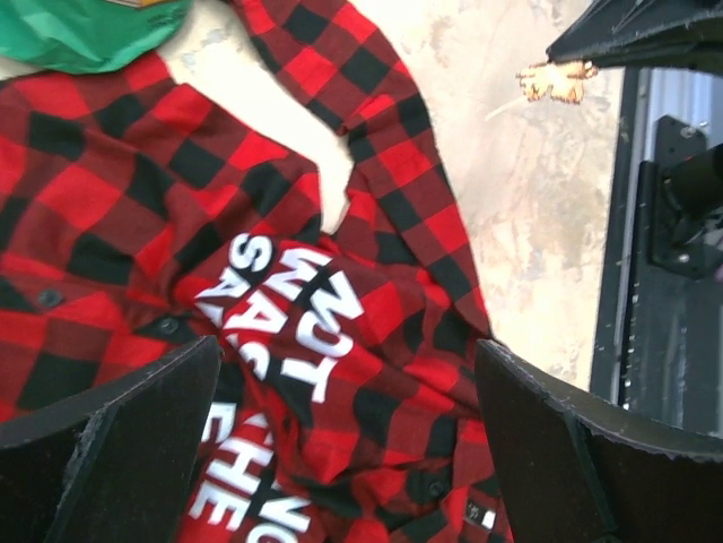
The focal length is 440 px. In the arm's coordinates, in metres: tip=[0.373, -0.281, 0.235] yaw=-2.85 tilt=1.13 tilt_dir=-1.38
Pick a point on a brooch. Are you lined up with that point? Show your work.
Brooch: pixel (556, 79)
Where the gripper would land if lowered straight down: (307, 371)
Offset right in the picture ≈ 0.142 m
Offset up in the picture ≈ 0.178 m
Picture right, in the arm's axes = (cos(yaw), sin(yaw)) = (cos(-2.85), sin(-2.85)) = (-0.958, -0.287)
Picture up, in the arm's axes = (-sin(yaw), cos(yaw)) = (0.287, -0.958)
Move = offset right · picture right + offset up · picture up = 0.142 · (-0.958, -0.287) + 0.178 · (0.287, -0.958) = (-0.085, -0.211) m
Target = tip + move = (0.373, -0.281) + (-0.085, -0.211) = (0.288, -0.492) m
Length of the move = √((-0.085)² + (-0.211)²) = 0.227 m
Lined up (within 0.02 m)? 0.227 ≥ 0.02, so no
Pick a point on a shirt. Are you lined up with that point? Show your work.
Shirt: pixel (113, 192)
Where the gripper would land if lowered straight down: (307, 371)
Offset right in the picture ≈ -0.146 m
Offset up in the picture ≈ 0.132 m
Picture right, in the arm's axes = (cos(yaw), sin(yaw)) = (cos(-2.85), sin(-2.85)) = (-0.958, -0.287)
Picture up, in the arm's axes = (-sin(yaw), cos(yaw)) = (0.287, -0.958)
Move = offset right · picture right + offset up · picture up = -0.146 · (-0.958, -0.287) + 0.132 · (0.287, -0.958) = (0.178, -0.085) m
Target = tip + move = (0.373, -0.281) + (0.178, -0.085) = (0.551, -0.366) m
Length of the move = √(0.178² + (-0.085)²) = 0.197 m
Lined up (within 0.02 m)? 0.197 ≥ 0.02, so no
